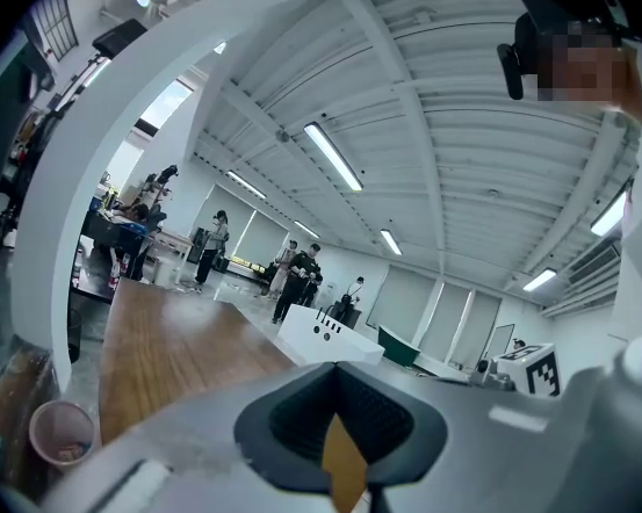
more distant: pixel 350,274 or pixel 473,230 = pixel 350,274
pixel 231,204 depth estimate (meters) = 4.78
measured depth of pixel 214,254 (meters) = 3.25
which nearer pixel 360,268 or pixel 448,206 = pixel 448,206
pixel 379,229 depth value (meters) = 4.20
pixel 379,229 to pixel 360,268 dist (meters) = 1.17
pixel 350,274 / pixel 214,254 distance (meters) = 3.34
